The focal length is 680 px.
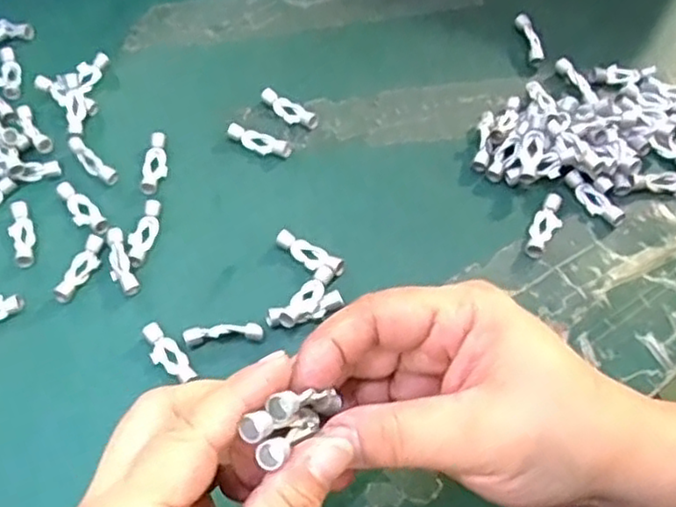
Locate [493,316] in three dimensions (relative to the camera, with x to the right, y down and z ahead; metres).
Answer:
(0.051, 0.021, 0.229)

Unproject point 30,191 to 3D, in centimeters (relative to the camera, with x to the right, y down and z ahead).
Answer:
(-17.0, -3.4, 36.9)

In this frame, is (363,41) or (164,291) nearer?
(164,291)

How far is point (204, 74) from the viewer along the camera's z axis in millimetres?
411

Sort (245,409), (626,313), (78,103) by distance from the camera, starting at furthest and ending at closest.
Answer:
(78,103)
(626,313)
(245,409)

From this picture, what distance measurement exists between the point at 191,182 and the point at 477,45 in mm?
199

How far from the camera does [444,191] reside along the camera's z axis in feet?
1.219

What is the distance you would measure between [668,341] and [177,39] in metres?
0.329

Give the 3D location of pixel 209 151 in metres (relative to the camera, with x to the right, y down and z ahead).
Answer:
(-0.073, -0.058, 0.385)

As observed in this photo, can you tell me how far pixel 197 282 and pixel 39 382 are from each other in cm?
8.8

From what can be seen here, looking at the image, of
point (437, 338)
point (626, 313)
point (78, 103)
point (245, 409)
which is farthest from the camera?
point (78, 103)

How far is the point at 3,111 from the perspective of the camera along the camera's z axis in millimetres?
395

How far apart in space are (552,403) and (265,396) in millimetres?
90

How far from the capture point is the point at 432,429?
8.60 inches

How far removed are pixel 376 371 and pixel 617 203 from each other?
19.3cm

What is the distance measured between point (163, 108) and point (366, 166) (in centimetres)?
12.6

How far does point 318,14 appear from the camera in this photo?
0.443 meters

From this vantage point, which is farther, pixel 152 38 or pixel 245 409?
pixel 152 38

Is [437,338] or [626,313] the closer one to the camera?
[437,338]

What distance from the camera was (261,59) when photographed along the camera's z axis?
0.420m

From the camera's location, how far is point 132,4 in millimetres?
448

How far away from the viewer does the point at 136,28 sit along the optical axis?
0.436m

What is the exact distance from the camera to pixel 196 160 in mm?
381
